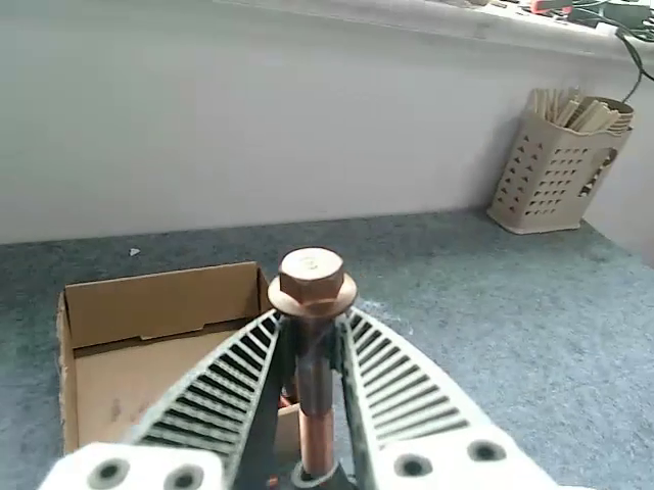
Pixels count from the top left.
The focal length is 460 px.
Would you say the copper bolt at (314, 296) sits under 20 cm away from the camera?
Yep.

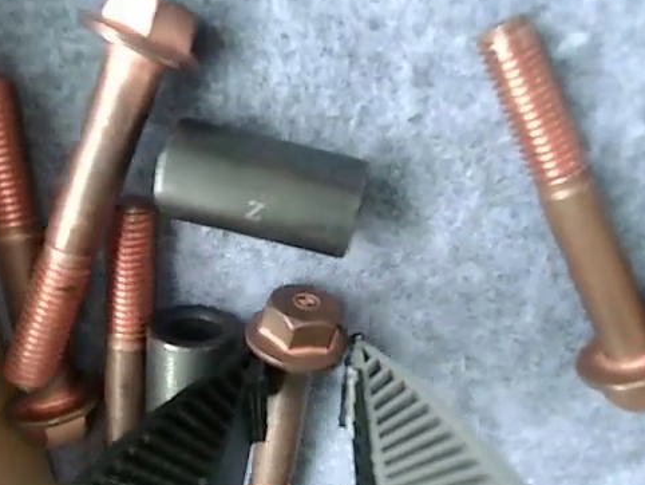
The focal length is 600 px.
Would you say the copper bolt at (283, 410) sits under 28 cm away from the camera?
Yep.

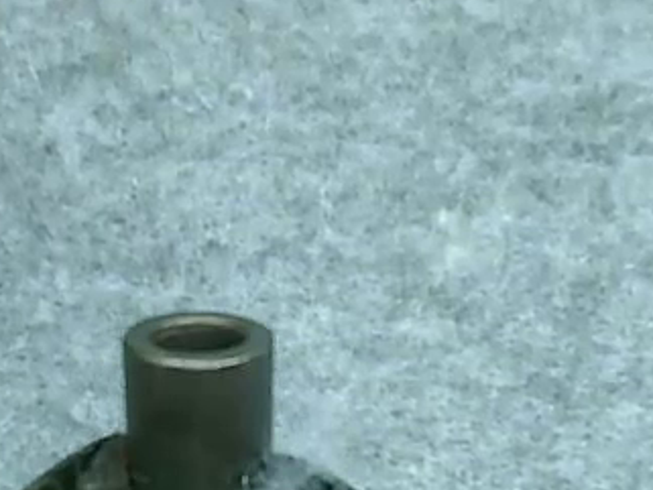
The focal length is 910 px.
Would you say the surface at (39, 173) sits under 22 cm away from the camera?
Yep.

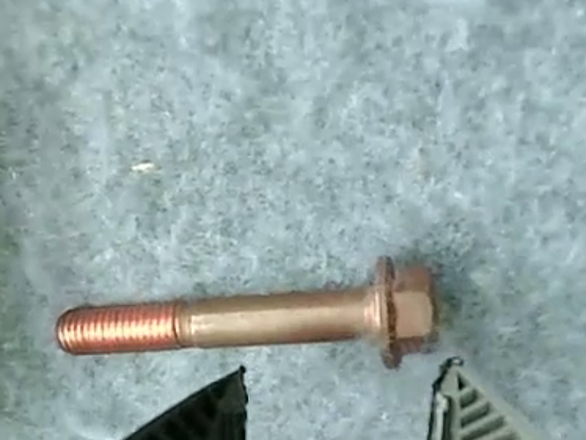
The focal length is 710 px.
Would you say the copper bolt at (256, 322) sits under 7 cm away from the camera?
Nope.

